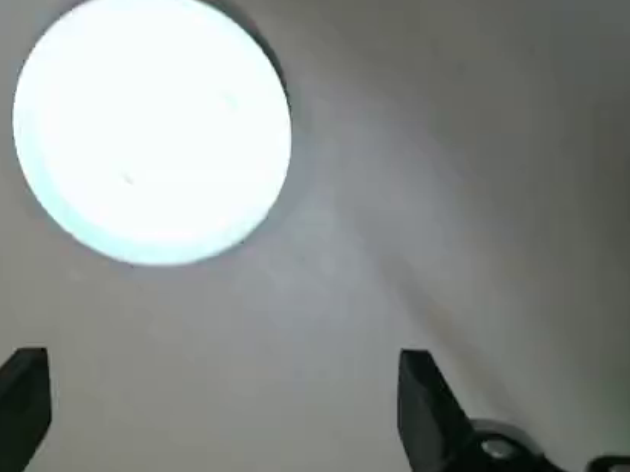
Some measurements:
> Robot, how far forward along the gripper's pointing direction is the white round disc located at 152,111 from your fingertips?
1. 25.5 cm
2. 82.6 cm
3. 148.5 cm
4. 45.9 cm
1. 25.5 cm
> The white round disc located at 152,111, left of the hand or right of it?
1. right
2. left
2. left
